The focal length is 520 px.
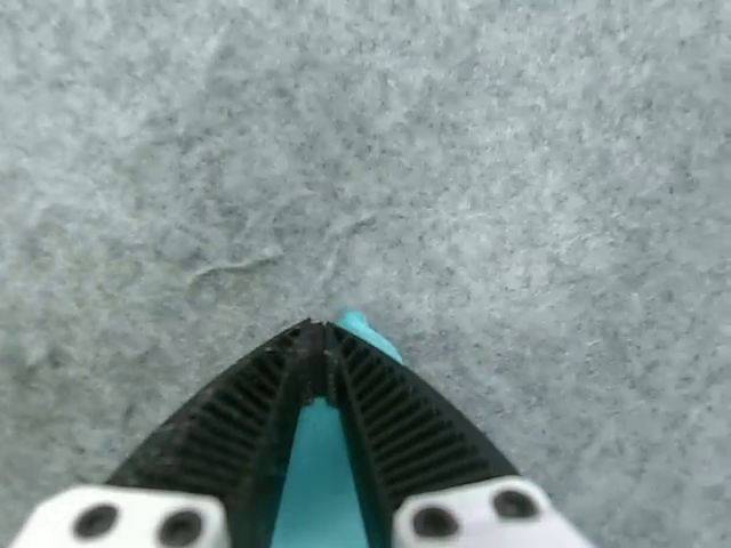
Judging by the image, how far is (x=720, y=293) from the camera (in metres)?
0.129

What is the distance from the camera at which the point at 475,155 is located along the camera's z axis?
12.0cm

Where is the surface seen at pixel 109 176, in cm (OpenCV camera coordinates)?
(-5.7, -2.1, 11.9)

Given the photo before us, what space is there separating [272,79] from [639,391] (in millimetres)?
119

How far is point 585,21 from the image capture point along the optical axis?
0.114m

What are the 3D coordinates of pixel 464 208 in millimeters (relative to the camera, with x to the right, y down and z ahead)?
(25, -14, 122)

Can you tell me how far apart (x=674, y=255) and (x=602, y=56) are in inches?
1.98

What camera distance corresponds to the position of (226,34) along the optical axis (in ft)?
0.372

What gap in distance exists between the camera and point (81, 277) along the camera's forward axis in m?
0.124

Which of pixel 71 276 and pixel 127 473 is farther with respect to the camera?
pixel 71 276

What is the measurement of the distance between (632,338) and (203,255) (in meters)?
0.108

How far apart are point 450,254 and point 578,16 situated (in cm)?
5.9

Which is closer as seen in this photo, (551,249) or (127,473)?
(127,473)

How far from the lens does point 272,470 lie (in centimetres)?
9.7

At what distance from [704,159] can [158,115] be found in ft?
0.413

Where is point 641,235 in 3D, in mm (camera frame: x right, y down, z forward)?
(68, -8, 125)

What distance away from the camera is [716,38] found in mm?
115

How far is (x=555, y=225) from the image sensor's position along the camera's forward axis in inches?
4.88

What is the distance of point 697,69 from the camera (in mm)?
117

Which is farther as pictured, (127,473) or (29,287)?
(29,287)
